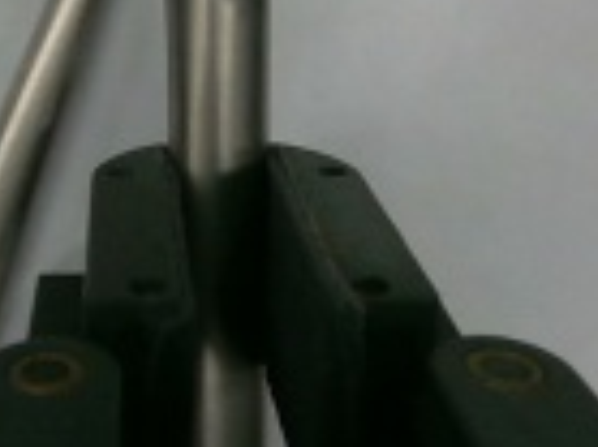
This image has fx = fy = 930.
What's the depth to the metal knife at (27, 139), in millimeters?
roughly 116 mm
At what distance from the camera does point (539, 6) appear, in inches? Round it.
roughly 5 in
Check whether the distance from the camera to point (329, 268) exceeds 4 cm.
yes
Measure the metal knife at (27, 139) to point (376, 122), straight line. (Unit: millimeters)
roughly 46 mm
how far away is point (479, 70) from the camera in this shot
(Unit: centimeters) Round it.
roughly 13 cm
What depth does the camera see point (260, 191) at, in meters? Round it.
roughly 0.09 m
